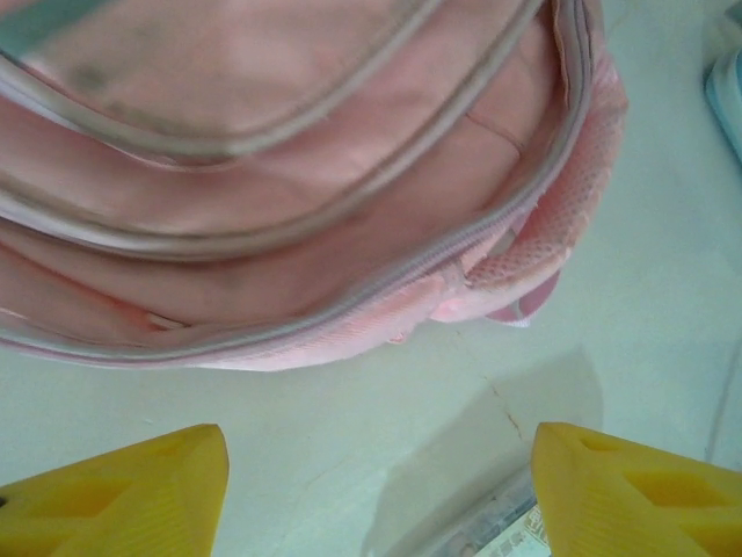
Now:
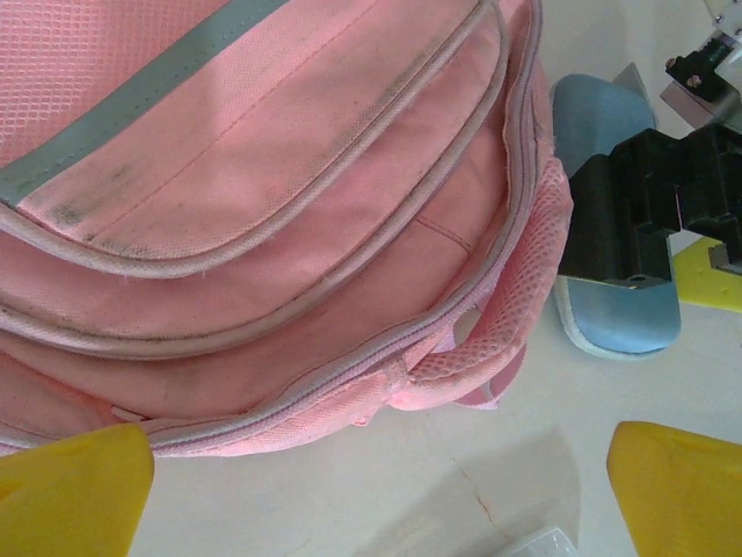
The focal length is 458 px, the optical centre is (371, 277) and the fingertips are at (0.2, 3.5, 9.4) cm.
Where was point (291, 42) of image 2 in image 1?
out of view
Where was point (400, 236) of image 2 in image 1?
[453, 129]
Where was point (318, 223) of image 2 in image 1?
[366, 109]
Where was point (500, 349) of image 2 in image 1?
[554, 251]
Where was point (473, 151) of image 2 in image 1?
[524, 43]
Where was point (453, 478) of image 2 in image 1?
[485, 396]
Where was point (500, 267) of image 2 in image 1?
[563, 162]
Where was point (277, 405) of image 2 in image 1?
[338, 305]
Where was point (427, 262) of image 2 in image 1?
[478, 162]
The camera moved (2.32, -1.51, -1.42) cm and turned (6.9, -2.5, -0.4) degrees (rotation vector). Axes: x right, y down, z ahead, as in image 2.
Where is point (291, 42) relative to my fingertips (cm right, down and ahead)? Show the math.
In image 1: out of view, so can't triangulate
Depth by eye ≈ 14.7 cm
Right of the camera = (x − centre x) × depth / focal length = (291 − 371) × 14.7 / 458 = -2.6 cm
Down from the camera = (y − centre y) × depth / focal length = (42 − 277) × 14.7 / 458 = -7.5 cm
From the fingertips = (right, down, depth) − fingertips = (-2.6, -7.5, 14.7) − (0.2, 3.5, 9.4) = (-2.8, -11.0, 5.3) cm
Would the fingertips close on that exact spot? no
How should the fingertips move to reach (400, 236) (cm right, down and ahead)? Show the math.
In image 1: (453, 129)
Lens distortion: small
Corrected for the turn = (453, 129) rotated by (-6.9, 2.5, 0.4) degrees = (472, 188)
Disparity in x = 472 − 400 = 72 px
Pixels from centre = 472 − 371 = 101 px
Depth = (focal length × move right − pixels from centre × move ahead) / disparity = (458 × 2.32 − 101 × (-1.42)) / 72 = (1062.56 − (-143.42)) / 72 = 1205.98 / 72 = 16.7 cm
Right of the camera = (x − centre x) × depth / focal length = (400 − 371) × 16.7 / 458 = 1.1 cm
Down from the camera = (y − centre y) × depth / focal length = (236 − 277) × 16.7 / 458 = -1.5 cm
From the fingertips = (right, down, depth) − fingertips = (1.1, -1.5, 16.7) − (0.2, 3.5, 9.4) = (0.9, -5.0, 7.3) cm
Would the fingertips close on that exact spot? no
